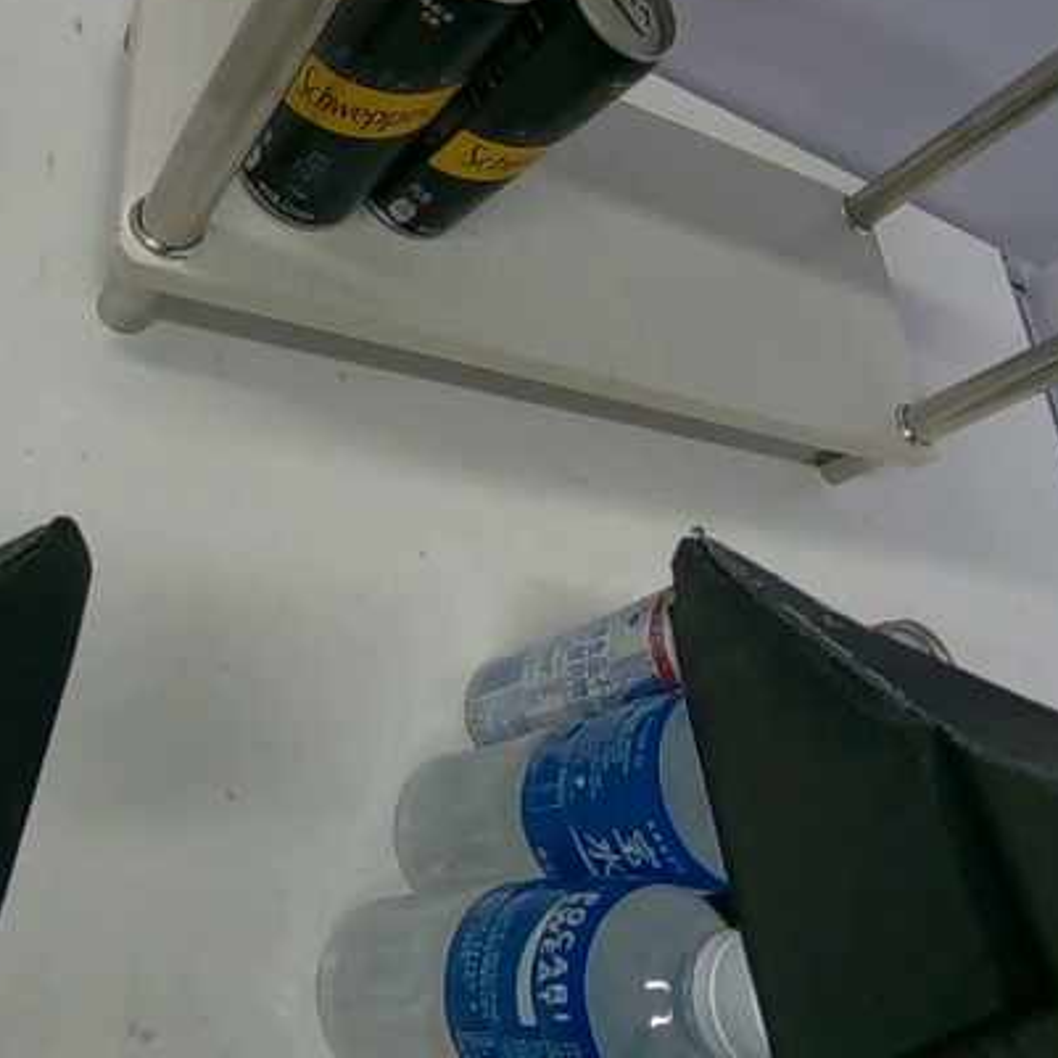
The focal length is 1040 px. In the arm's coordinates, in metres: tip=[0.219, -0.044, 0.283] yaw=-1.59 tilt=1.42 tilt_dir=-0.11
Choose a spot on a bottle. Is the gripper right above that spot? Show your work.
Bottle: at (521, 966)
Spot straight below the gripper: (8, 813)
Gap right in the picture ≈ 0.127 m
Gap up in the picture ≈ -0.047 m
Picture right, in the arm's axes = (cos(yaw), sin(yaw)) = (cos(-1.59), sin(-1.59)) = (-0.019, -1.000)
Picture up, in the arm's axes = (-sin(yaw), cos(yaw)) = (1.000, -0.019)
Move = gap right * picture right + gap up * picture up = 0.127 * (-0.019, -1.000) + (-0.047) * (1.000, -0.019) = (-0.049, -0.126) m
New position = tip + move = (0.219, -0.044) + (-0.049, -0.126) = (0.170, -0.170) m
Distance to move = sqrt((-0.049)^2 + (-0.126)^2) = 0.135 m
Lined up (within 0.02 m)? 0.135 >= 0.02, so no
